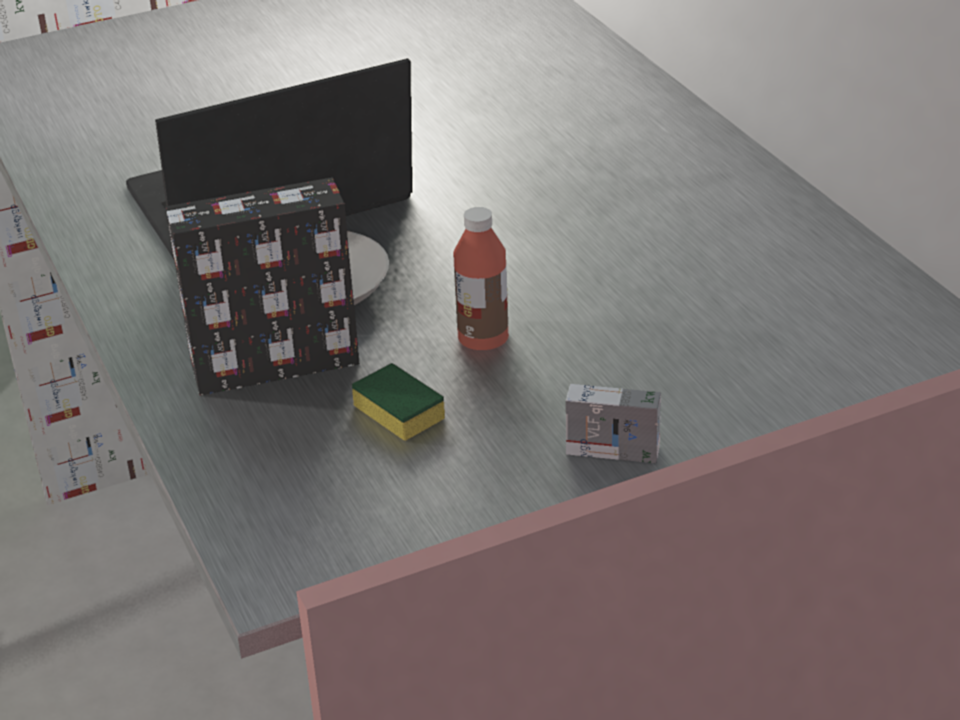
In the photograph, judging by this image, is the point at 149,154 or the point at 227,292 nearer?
the point at 227,292

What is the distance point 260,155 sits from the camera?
2.01m

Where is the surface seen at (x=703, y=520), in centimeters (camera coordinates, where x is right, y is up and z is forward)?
(16.7, -12.0, 128.4)

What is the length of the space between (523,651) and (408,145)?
0.96 m

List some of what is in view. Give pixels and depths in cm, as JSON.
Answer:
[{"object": "laptop", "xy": [289, 144], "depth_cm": 201.6}, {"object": "sponge", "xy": [398, 401], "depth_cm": 175.9}]

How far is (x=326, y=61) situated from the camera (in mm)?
2483

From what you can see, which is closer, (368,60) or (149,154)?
(149,154)

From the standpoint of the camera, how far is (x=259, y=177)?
2026 millimetres

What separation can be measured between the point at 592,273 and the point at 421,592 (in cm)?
85.9

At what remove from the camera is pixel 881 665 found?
4.865 feet

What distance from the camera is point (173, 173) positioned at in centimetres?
196.8

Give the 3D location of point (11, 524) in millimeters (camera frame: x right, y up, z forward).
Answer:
(-820, -288, 3013)

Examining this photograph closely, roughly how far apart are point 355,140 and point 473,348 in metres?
0.34

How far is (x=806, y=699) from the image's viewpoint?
146.1cm

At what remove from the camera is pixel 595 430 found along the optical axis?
1699mm

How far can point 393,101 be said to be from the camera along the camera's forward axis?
2.04 m

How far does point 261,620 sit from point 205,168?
641 mm
